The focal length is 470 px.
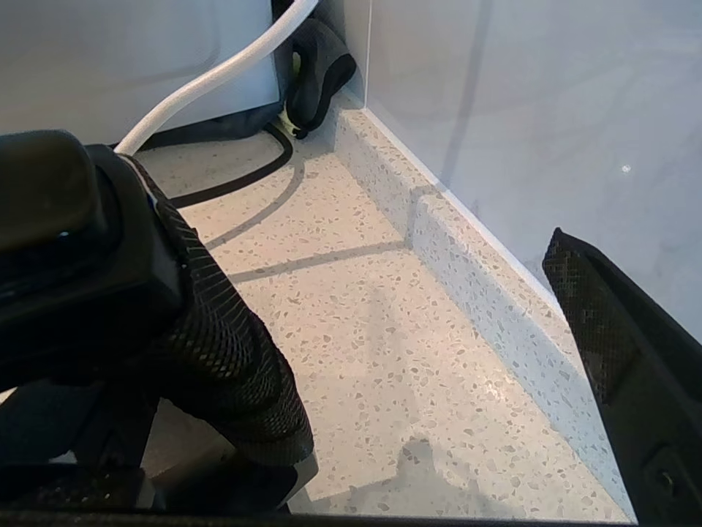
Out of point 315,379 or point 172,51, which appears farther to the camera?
point 172,51

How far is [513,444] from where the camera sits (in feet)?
0.739

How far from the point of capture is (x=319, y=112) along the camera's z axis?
0.337 meters

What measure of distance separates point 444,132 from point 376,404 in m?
0.147

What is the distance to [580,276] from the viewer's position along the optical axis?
0.097 m

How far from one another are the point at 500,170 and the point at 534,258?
0.147 ft

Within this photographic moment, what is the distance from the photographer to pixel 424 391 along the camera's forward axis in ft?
0.791

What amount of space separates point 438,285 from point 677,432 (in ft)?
0.704

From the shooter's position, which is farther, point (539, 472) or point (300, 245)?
point (300, 245)

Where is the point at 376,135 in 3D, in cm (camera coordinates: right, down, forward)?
(1.6, -8.3, 30.9)

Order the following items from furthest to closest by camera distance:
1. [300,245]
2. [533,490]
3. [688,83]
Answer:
[300,245] > [533,490] > [688,83]

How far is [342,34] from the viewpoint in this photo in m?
0.319

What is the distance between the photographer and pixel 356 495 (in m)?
0.209

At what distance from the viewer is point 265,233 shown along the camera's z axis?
0.976ft

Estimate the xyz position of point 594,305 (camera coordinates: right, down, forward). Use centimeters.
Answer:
(4.7, 0.8, 9.2)

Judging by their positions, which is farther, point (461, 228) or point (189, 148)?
point (189, 148)

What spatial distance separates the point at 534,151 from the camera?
20.4 centimetres

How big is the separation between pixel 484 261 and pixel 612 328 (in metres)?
0.161

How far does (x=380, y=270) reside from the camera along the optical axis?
290 mm

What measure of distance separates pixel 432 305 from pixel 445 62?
0.130m

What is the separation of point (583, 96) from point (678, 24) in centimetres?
3.8

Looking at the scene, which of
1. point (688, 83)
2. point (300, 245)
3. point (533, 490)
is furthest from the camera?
point (300, 245)

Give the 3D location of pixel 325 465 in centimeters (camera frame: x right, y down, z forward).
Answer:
(-1.2, 9.3, 21.6)
